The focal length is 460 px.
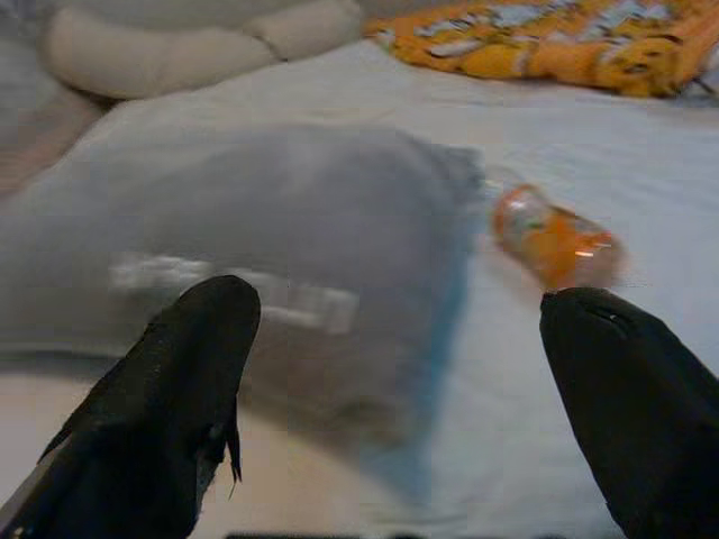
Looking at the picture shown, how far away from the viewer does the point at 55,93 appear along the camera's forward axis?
0.993 m

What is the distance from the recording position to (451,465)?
0.914 feet

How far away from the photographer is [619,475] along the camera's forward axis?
0.243 feet

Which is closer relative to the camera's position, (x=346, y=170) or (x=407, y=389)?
(x=407, y=389)

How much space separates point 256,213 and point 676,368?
0.239 metres

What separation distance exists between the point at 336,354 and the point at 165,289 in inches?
4.17

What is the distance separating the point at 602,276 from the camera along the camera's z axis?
0.330m

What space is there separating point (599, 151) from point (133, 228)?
485mm

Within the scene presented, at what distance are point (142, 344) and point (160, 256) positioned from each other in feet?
0.707

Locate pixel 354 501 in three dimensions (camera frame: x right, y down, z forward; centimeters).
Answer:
(-0.4, 13.7, 27.5)

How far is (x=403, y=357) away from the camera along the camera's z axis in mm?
249

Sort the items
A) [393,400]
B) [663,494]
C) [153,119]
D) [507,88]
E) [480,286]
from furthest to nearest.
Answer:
[153,119]
[507,88]
[480,286]
[393,400]
[663,494]

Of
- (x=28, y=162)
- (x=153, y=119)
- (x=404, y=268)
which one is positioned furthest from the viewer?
(x=153, y=119)

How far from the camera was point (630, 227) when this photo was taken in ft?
1.322

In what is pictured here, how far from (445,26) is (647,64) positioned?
22.57 inches

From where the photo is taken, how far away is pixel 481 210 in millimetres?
414

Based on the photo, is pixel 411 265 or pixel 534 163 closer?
pixel 411 265

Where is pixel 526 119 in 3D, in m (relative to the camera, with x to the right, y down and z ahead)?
(0.223, -0.205, 0.619)

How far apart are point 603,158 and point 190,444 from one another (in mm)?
545

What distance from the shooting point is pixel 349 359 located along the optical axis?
0.238 meters

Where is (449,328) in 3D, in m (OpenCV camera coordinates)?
(0.065, 0.042, 0.341)

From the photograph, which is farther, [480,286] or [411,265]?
[480,286]

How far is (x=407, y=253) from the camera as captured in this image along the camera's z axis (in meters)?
0.275
